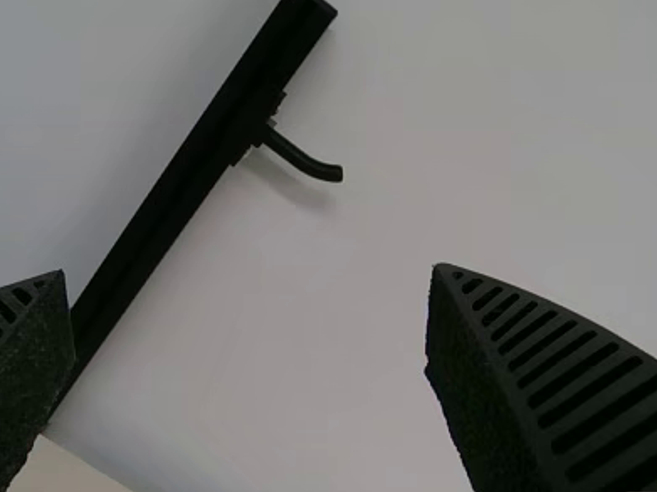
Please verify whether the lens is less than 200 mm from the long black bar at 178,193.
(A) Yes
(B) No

B

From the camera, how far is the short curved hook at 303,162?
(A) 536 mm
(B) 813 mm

A

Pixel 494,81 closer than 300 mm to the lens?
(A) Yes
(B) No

B

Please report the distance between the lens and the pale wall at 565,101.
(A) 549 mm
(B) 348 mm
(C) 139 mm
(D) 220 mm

A

